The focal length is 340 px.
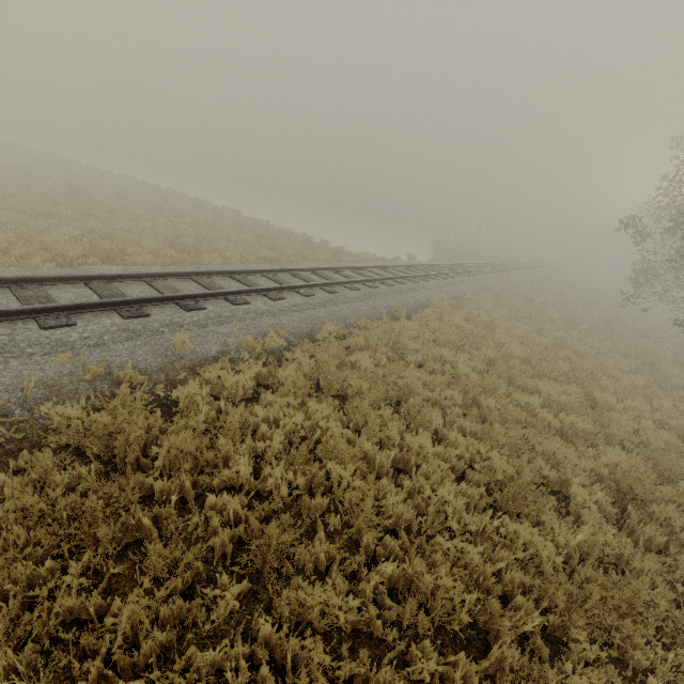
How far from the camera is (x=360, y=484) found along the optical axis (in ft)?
15.2

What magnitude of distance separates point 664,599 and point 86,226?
17.3 metres

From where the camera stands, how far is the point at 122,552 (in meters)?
3.52

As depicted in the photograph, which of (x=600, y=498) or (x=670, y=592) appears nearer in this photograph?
(x=670, y=592)

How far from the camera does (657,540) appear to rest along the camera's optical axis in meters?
4.98

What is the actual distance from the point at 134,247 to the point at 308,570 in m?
11.1

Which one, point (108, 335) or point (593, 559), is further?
point (108, 335)

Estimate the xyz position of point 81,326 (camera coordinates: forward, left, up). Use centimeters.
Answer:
(594, 452, 27)

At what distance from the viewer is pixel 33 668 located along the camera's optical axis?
8.66ft

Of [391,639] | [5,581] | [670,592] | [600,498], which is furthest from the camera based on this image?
[600,498]

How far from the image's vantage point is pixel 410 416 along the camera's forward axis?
20.4 ft

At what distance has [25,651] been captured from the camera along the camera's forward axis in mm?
2455

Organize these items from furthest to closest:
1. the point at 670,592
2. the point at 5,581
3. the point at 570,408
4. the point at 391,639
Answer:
the point at 570,408 > the point at 670,592 > the point at 391,639 > the point at 5,581

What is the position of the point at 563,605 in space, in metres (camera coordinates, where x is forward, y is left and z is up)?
(3.50, -2.27, -2.70)

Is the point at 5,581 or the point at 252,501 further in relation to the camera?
the point at 252,501

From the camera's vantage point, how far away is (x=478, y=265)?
27.9 metres

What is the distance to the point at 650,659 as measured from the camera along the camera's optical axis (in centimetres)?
367

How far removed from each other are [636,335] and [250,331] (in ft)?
66.9

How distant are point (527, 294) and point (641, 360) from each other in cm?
807

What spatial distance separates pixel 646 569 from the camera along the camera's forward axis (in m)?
4.20

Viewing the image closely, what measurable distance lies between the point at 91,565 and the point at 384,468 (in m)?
3.60

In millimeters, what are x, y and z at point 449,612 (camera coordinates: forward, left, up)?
(3594, -1129, -2847)
